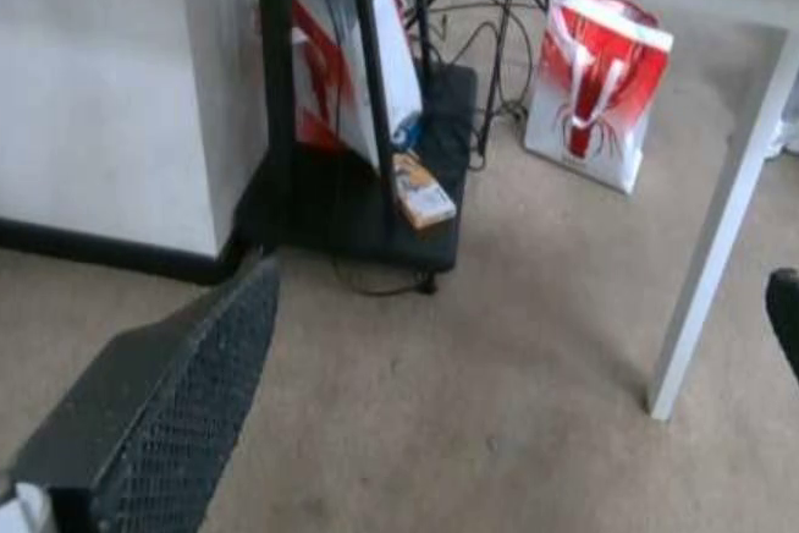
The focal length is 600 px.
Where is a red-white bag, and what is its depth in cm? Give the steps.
Position in the image: (604, 49)
Opposite edges: (537, 72), (651, 102)
Apparent span = √((651 − 537)² + (102 − 72)²) = 118 px
Real span ≈ 27.0 cm
Distance = focal length × real span / apparent span = 600 × 27.0 / 118 = 137.3 cm
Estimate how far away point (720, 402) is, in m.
1.058
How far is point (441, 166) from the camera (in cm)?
125.9
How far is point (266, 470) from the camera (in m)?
0.848
